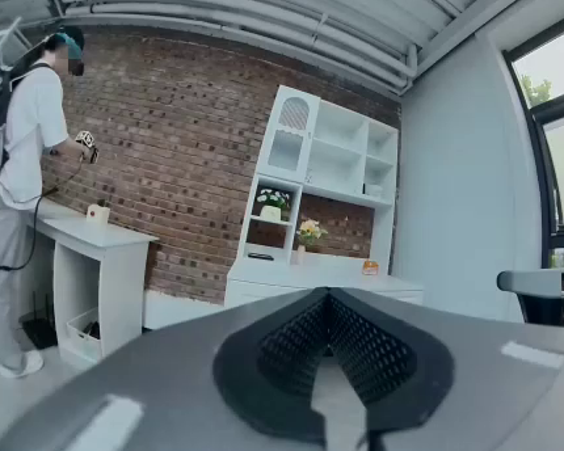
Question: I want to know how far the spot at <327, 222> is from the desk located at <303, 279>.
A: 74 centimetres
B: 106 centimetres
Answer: A

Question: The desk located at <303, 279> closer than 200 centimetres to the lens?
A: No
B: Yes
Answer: B

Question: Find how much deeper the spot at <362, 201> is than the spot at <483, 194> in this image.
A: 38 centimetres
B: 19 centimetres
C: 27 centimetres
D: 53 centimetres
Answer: D

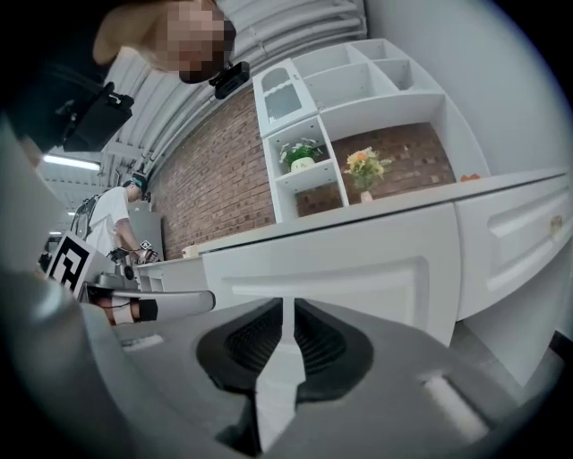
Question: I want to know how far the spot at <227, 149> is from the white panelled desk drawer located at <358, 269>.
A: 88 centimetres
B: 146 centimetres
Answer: B

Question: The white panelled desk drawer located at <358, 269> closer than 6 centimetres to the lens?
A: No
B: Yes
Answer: A

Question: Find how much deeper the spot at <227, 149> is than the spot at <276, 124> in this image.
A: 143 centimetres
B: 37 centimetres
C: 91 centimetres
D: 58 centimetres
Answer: D

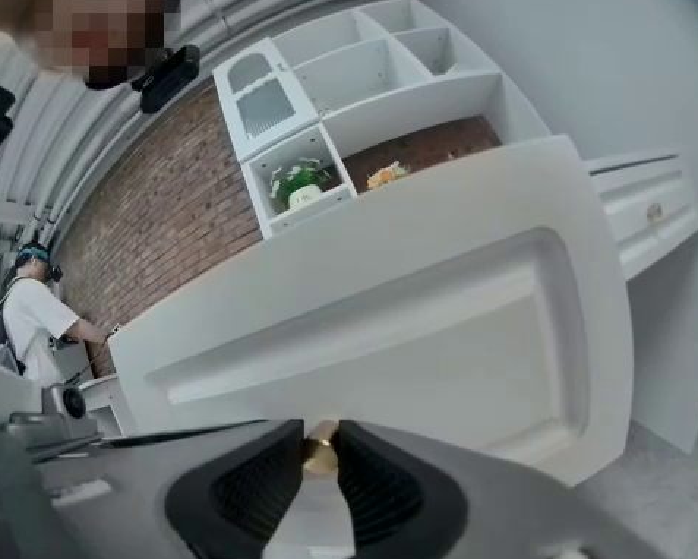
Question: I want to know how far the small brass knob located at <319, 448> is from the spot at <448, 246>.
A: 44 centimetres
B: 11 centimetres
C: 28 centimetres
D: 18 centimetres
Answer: B

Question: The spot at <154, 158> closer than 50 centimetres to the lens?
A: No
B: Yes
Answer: A

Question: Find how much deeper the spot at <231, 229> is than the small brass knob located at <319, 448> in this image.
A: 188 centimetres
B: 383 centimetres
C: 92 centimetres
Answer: C

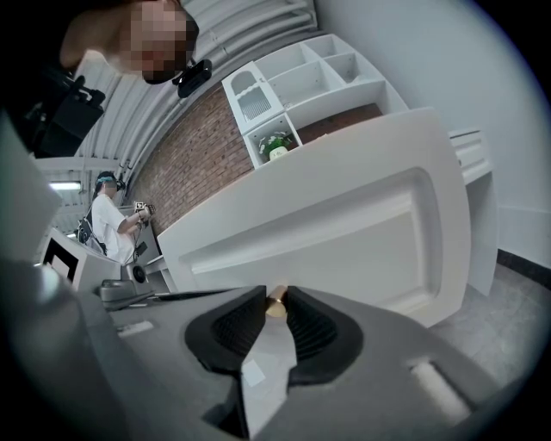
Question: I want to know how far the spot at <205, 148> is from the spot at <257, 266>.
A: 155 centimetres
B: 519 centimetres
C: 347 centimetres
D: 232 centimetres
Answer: A

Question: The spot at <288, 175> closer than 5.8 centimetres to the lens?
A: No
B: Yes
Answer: A

